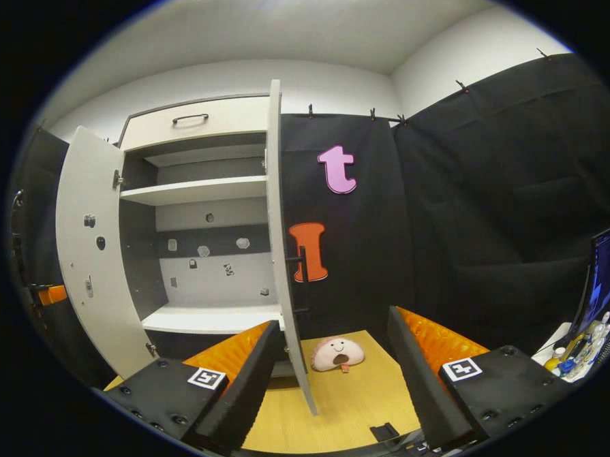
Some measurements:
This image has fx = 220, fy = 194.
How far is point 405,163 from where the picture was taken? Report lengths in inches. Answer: 44.0 in
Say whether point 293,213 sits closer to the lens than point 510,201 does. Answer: no
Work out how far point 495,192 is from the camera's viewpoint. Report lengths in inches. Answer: 26.0 in
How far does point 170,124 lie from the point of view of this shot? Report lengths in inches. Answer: 20.3 in
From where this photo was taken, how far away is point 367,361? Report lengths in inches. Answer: 29.3 in
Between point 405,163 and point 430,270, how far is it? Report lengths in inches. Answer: 27.7 in
